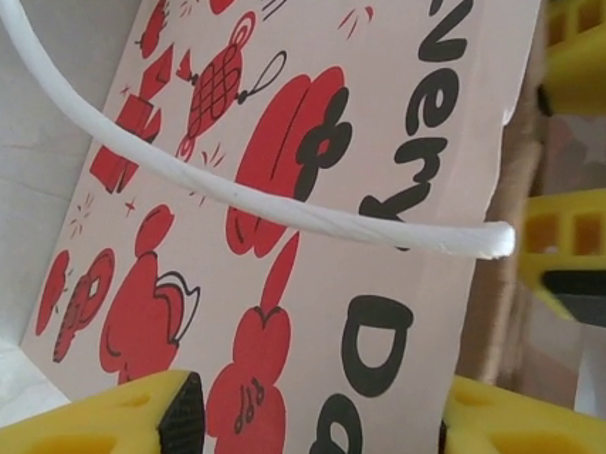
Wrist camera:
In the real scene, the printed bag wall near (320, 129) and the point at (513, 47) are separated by 1.9 inches, point to point.
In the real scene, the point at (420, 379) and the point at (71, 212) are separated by 9.6 inches, point to point.
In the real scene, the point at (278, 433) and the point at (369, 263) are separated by 1.4 inches, point to point.
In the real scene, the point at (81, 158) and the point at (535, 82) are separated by 9.2 inches, point to point.
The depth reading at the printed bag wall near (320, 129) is 4.8 inches.
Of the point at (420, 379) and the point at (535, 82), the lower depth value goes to the point at (420, 379).
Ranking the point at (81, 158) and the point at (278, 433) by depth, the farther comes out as the point at (81, 158).
